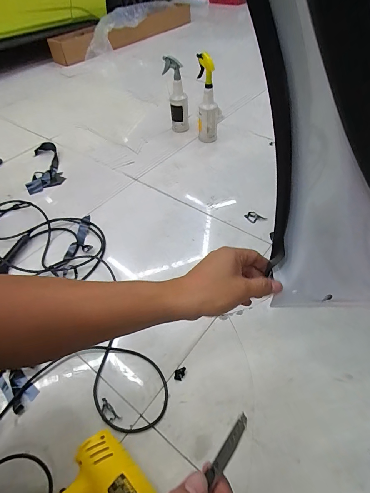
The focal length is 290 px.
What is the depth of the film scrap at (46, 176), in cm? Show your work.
Opposite edges: (41, 143), (54, 186)
True span ~ 19.9 cm
Span in pixels = sqrt((54 - 41)**2 + (186 - 143)**2) = 45 px
Depth = focal length * true span / span in pixels = 290 * 19.9 / 45 = 128.2 cm
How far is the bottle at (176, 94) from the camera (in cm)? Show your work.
Opposite edges: (168, 55), (181, 132)
True span ~ 36.7 cm
Span in pixels = sqrt((181 - 168)**2 + (132 - 55)**2) = 78 px
Depth = focal length * true span / span in pixels = 290 * 36.7 / 78 = 136.4 cm
